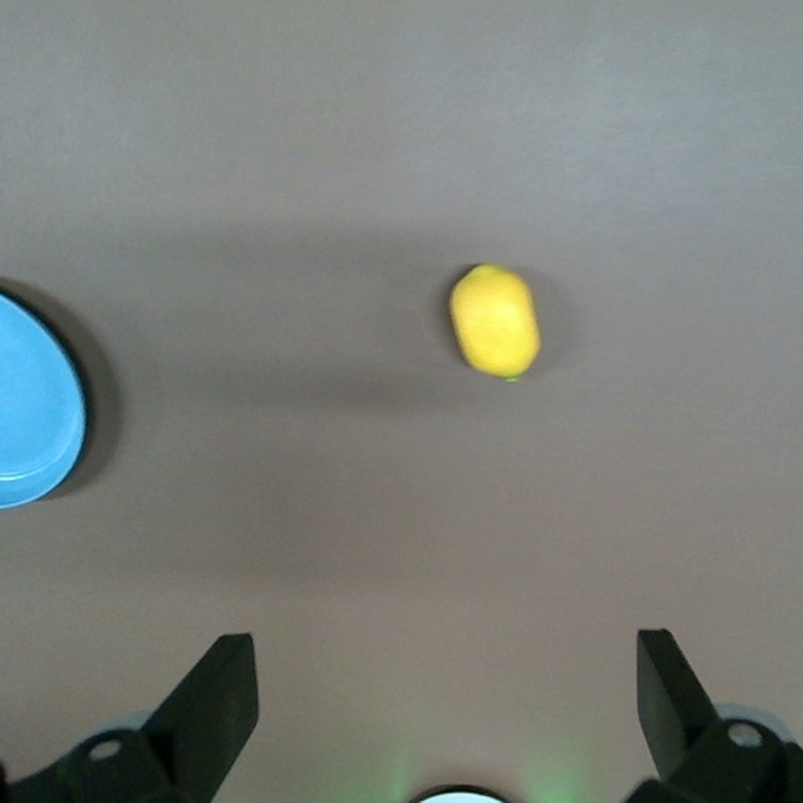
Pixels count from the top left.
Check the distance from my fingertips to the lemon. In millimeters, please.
331 millimetres
